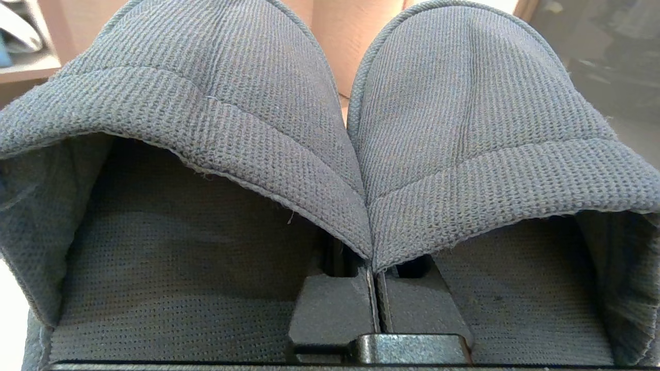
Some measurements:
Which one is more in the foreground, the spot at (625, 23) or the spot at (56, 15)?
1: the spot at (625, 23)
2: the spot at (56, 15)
2: the spot at (56, 15)
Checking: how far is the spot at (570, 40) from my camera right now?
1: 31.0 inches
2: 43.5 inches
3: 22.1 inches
2: 43.5 inches
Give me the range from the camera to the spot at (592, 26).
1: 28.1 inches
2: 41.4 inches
2: 41.4 inches
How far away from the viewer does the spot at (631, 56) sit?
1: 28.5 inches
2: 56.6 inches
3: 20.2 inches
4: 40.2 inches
4: 40.2 inches
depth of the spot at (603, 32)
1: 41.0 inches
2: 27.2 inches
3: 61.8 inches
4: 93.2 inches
1: 41.0 inches
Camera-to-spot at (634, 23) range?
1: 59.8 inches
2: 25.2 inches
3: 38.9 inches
3: 38.9 inches
